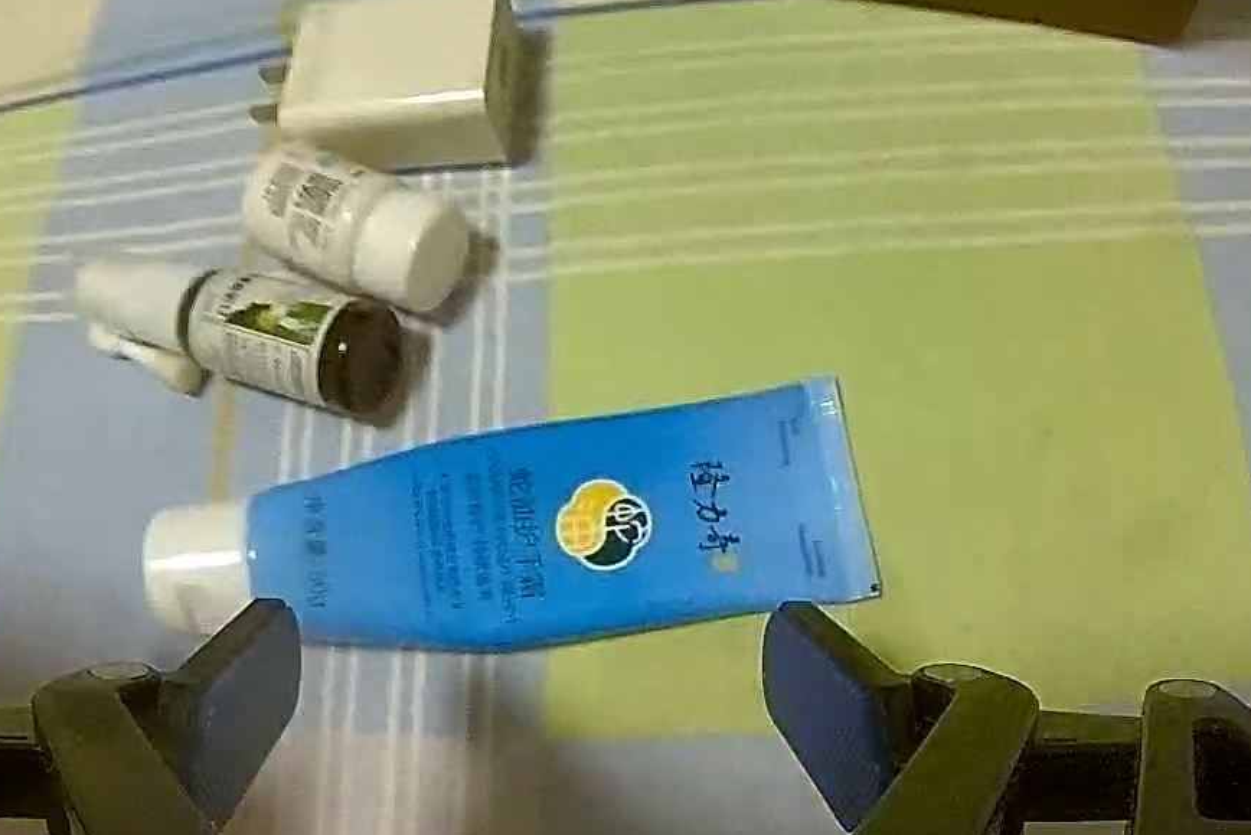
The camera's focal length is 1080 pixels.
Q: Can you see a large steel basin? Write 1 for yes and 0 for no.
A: 0
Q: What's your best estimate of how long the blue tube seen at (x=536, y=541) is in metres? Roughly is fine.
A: Roughly 0.12m
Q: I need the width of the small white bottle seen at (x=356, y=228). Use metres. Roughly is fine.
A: Roughly 0.03m
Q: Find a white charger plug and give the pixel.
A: (x=397, y=72)
